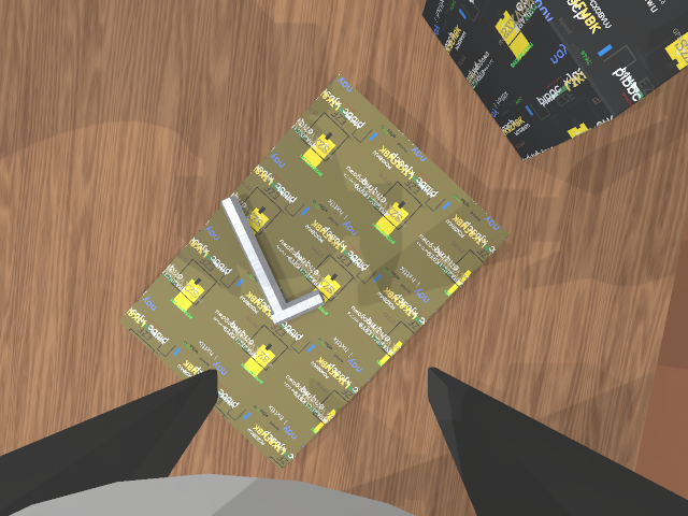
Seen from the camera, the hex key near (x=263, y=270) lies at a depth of 17.4 cm.
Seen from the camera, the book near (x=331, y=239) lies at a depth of 18.0 cm.
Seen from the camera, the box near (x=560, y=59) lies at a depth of 13.1 cm.
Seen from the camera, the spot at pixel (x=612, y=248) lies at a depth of 19.6 cm.
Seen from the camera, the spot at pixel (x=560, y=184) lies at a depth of 19.5 cm.
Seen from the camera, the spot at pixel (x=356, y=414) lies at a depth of 20.6 cm.
